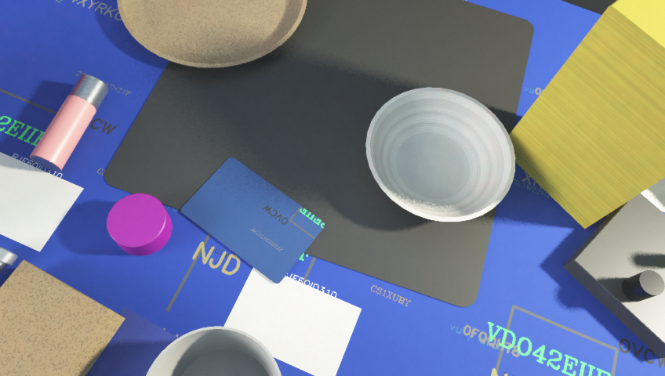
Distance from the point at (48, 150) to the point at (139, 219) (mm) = 81
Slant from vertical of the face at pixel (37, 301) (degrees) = 72
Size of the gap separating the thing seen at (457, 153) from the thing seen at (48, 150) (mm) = 193
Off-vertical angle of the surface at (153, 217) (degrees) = 90
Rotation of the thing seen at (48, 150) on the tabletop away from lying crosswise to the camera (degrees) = 73
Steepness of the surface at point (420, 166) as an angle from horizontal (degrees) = 0
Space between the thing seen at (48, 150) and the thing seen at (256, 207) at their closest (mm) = 86
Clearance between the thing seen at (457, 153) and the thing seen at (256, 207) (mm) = 47
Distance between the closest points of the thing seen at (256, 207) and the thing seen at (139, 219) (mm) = 8
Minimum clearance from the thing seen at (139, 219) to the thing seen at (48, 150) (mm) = 52
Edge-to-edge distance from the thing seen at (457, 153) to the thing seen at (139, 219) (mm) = 137
